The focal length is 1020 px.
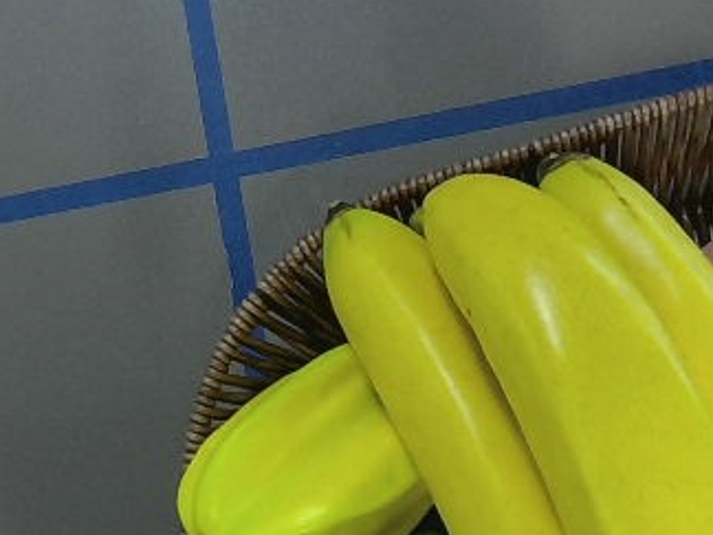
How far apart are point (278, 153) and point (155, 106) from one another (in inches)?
2.03

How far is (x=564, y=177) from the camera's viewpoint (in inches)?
11.52

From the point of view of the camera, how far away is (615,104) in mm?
388

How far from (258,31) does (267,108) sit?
0.030 meters

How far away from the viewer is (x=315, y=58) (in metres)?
0.391

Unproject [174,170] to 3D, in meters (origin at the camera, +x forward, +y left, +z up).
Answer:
(0.390, 0.070, 0.037)

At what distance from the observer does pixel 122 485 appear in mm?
381

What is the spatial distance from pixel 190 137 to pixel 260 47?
0.044 m

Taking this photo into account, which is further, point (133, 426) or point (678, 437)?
point (133, 426)

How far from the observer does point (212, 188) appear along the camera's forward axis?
0.389 m

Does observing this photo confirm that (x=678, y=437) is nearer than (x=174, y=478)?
Yes

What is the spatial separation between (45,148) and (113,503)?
0.140 meters

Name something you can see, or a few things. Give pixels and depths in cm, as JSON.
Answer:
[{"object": "woven basket", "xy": [273, 329], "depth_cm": 35.3}]

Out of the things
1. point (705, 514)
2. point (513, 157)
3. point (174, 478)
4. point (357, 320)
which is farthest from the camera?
point (174, 478)

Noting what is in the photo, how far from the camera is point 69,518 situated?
0.380m

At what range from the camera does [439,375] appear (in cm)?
28.2

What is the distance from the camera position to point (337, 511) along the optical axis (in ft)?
0.981

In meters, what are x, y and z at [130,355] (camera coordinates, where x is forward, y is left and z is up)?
(0.385, 0.087, -0.034)
